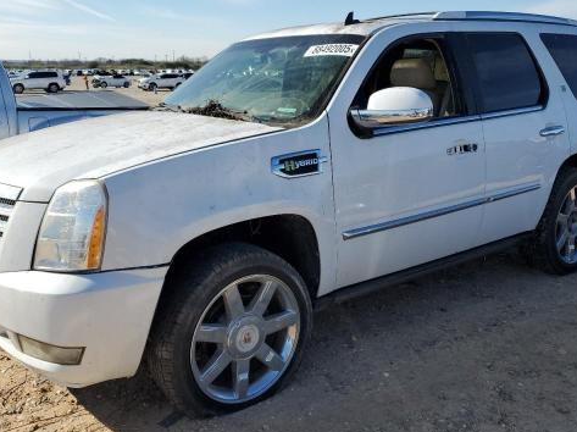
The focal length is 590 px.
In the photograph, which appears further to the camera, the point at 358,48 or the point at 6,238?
the point at 358,48

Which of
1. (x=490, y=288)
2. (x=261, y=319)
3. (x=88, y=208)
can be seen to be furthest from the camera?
(x=490, y=288)

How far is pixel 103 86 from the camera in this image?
55.5m

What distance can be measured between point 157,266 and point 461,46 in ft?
8.13

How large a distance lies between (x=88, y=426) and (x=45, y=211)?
1107 mm

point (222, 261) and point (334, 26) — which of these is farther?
point (334, 26)

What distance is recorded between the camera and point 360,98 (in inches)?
125

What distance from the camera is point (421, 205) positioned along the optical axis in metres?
3.42

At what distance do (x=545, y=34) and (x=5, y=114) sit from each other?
5.38m

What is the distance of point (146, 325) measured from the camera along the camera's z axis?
2.50m

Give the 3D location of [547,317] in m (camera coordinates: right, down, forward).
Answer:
(1.72, 0.68, 3.97)

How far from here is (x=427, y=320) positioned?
12.9 feet

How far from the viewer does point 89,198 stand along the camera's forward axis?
2344 millimetres

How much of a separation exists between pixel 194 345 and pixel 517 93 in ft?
9.17

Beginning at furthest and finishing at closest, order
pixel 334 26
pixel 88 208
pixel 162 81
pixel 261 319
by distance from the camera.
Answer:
1. pixel 162 81
2. pixel 334 26
3. pixel 261 319
4. pixel 88 208

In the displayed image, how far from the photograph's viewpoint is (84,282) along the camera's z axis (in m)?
2.32

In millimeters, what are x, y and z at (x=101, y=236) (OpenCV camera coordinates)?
(-740, 80, 2333)

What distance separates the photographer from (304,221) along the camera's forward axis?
9.73 ft

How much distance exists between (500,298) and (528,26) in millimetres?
1996

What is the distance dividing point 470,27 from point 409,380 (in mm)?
2289

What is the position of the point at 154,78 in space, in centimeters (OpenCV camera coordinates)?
(-1201, -1227, 5243)

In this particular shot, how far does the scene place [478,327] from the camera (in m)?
3.83

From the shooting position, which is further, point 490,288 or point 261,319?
point 490,288
